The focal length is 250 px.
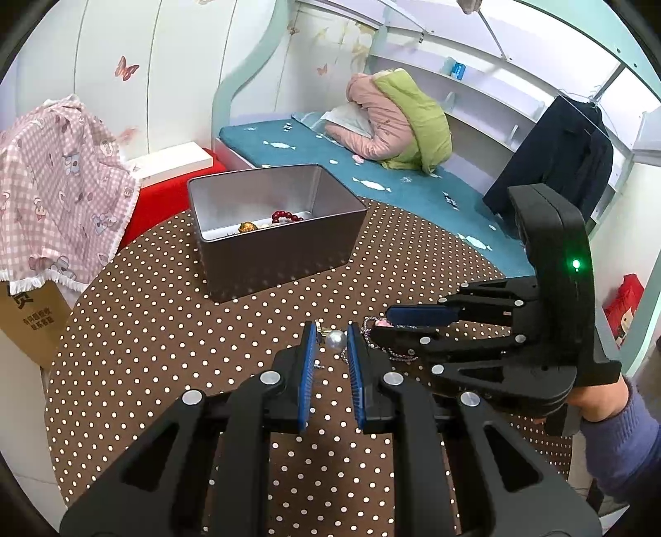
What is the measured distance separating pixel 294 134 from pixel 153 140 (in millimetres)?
802

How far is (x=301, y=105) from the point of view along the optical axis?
4.783 feet

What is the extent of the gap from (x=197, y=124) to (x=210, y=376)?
1424 mm

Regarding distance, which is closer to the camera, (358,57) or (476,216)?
(476,216)

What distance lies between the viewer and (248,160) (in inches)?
40.83

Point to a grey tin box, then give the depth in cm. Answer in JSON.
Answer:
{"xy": [281, 252], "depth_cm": 19.7}

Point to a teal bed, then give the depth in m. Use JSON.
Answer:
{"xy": [372, 182], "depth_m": 1.077}

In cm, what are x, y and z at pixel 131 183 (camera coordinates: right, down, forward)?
(-83.1, -34.6, 77.6)

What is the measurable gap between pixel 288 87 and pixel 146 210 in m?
1.118

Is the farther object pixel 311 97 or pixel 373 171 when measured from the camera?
pixel 311 97

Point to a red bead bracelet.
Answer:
(287, 216)

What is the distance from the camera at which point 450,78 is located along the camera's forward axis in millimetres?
1098

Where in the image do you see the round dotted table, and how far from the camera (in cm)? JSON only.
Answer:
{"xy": [145, 331], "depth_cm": 16.0}

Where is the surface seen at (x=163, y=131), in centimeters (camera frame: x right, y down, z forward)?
(-87.0, -70.4, 97.3)

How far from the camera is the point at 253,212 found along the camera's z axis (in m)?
0.263

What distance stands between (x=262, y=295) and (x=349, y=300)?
79 mm

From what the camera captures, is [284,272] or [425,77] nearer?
[284,272]

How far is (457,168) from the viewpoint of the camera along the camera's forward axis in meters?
1.463

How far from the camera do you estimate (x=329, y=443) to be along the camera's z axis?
14.0 centimetres

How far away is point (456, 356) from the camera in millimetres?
126

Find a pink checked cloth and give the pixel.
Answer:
(54,198)

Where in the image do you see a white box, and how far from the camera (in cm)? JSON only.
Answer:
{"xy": [174, 163], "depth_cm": 93.5}

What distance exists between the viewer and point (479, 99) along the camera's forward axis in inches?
43.49
